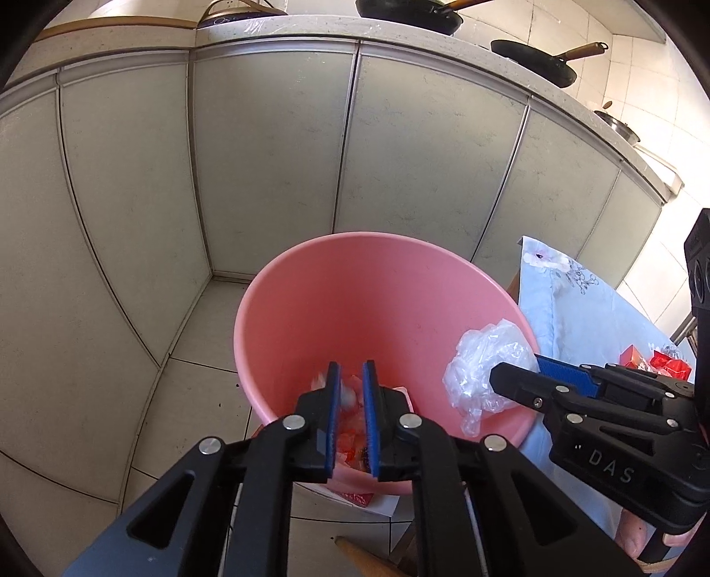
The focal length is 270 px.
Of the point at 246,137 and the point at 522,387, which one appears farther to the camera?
the point at 246,137

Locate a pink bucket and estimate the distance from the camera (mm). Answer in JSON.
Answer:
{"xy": [382, 289], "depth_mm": 289}

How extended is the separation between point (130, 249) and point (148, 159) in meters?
0.187

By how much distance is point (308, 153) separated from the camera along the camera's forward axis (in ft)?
1.798

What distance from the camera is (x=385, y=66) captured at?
0.399m

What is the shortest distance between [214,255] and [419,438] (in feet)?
2.739

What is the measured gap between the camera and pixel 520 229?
2.116 ft

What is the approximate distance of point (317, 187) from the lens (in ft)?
1.994

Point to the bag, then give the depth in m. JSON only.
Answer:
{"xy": [484, 364], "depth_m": 0.141}

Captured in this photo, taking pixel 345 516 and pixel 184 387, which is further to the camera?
pixel 184 387

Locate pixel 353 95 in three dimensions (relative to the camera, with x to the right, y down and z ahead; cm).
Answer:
(0.0, -42.7, 44.9)

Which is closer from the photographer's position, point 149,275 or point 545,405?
point 545,405

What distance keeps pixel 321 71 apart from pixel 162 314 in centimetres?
65.2

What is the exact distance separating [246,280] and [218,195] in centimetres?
29.3

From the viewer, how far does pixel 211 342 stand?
0.660 meters

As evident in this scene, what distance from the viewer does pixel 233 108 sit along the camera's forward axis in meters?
0.458

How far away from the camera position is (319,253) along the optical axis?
0.784 ft

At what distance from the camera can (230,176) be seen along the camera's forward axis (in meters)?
0.582

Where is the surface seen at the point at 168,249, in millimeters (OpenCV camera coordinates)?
(-439, -123, 535)
